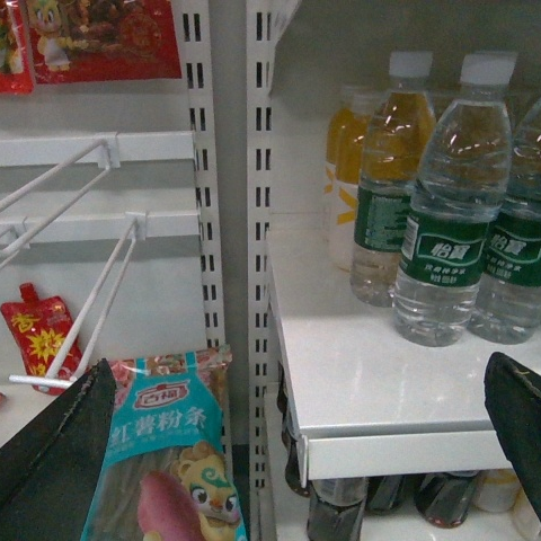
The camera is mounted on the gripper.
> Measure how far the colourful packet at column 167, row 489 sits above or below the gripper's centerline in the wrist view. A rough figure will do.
37 cm down.
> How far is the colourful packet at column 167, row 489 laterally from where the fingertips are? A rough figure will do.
10 cm to the left.
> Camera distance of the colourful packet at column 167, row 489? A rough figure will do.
49 cm.
